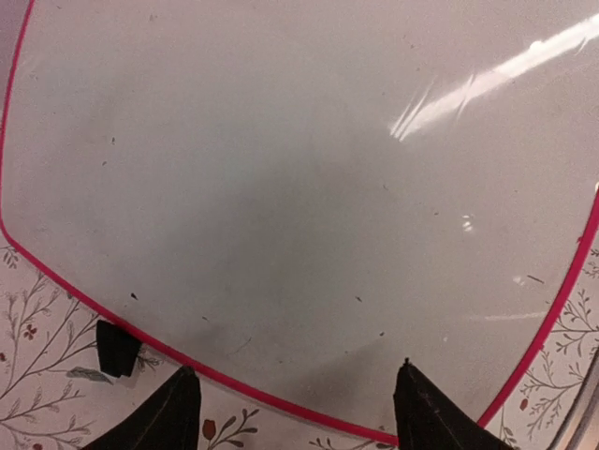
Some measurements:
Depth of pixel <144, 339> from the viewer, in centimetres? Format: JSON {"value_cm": 16.5}
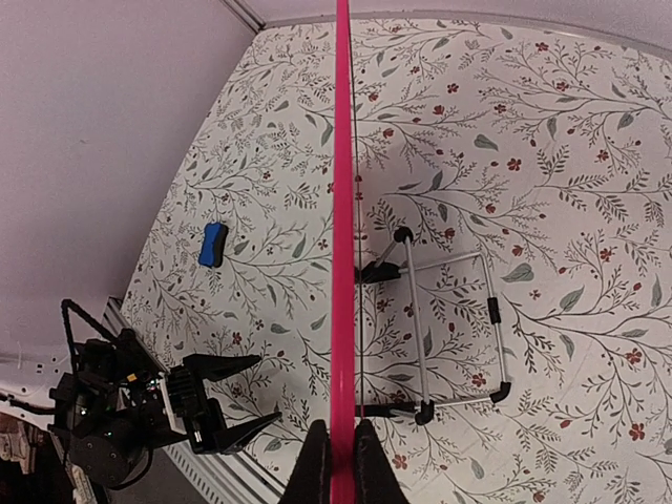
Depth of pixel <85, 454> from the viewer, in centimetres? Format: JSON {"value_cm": 25.5}
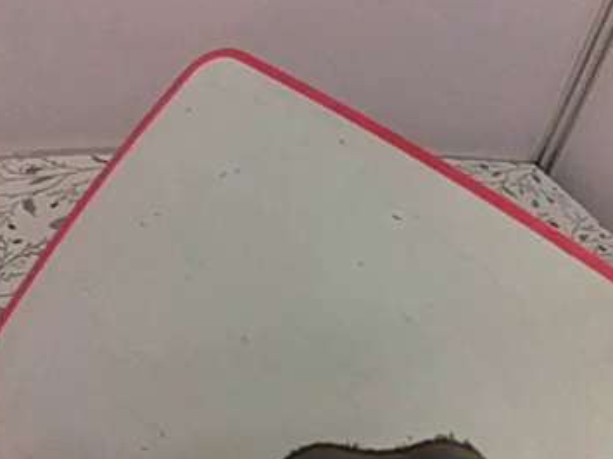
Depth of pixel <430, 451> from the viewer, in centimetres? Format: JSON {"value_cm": 8.4}
